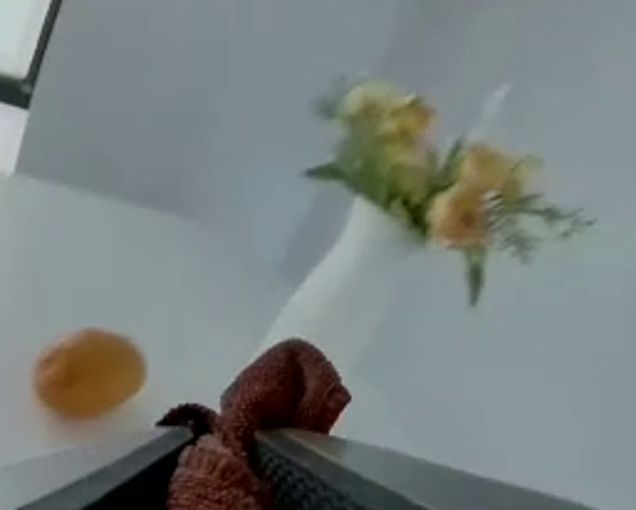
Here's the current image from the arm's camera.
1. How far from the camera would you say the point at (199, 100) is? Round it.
~41 in
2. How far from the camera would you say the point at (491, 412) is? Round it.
~33 in
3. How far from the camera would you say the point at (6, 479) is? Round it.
~2 in
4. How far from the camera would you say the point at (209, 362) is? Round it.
~16 in
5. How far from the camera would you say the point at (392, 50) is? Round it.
~50 in
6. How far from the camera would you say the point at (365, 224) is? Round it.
~13 in
